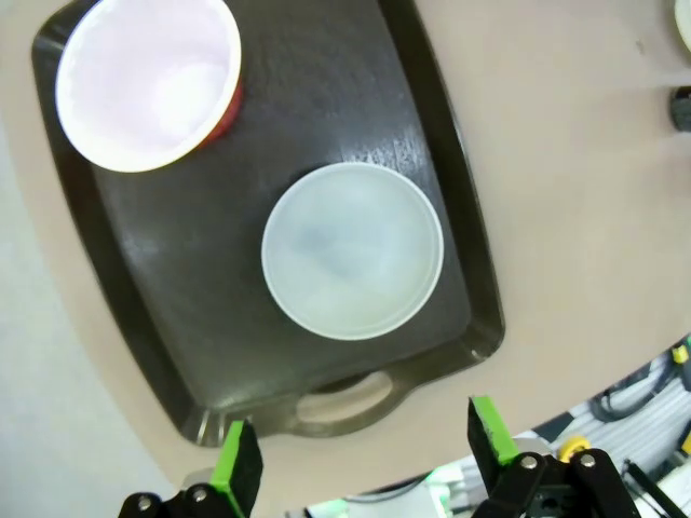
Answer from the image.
Relative to the camera, pixel (445,82) is deeper than pixel (137,145) by 8.6cm.
Between pixel (497,110) and pixel (186,193), the distance is 24.5cm.
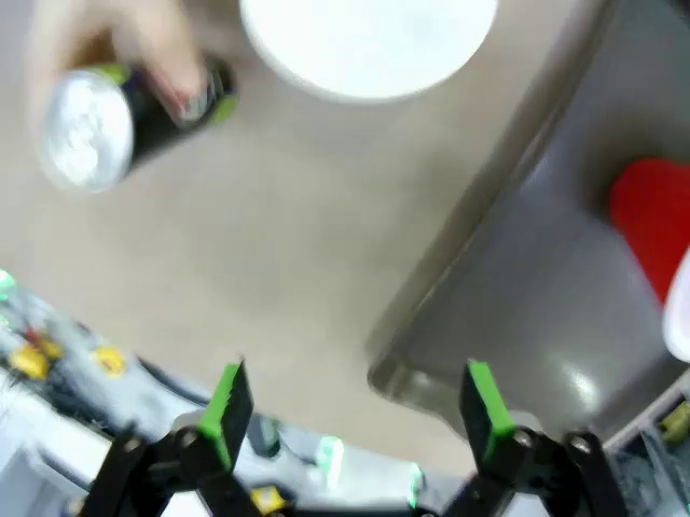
Between pixel (52,120) and pixel (446,282), the distance is 25.6cm.
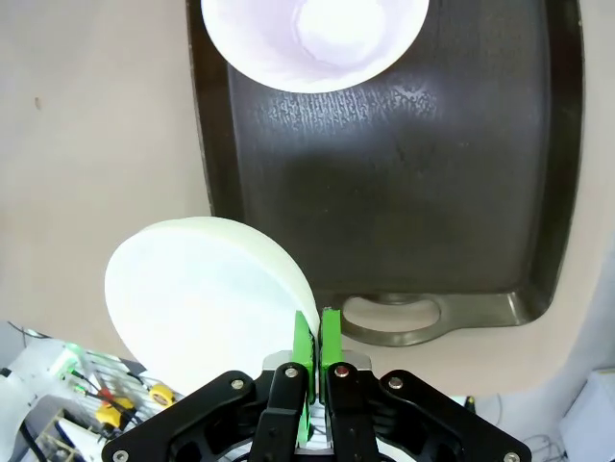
Between pixel (429,252) and pixel (291,37), the distance is 19.9cm.
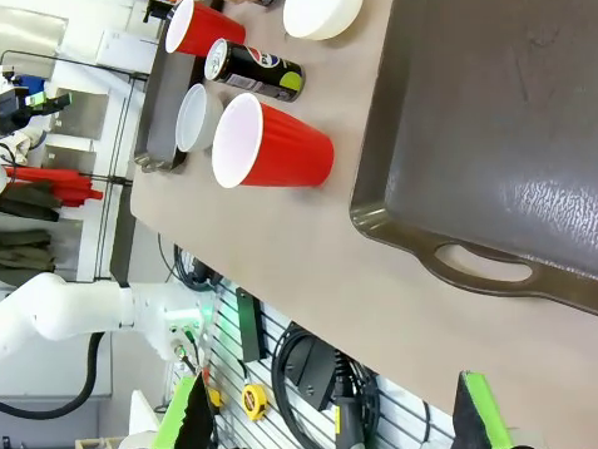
Between pixel (515,117) and pixel (54,202), the distance is 411.3cm.
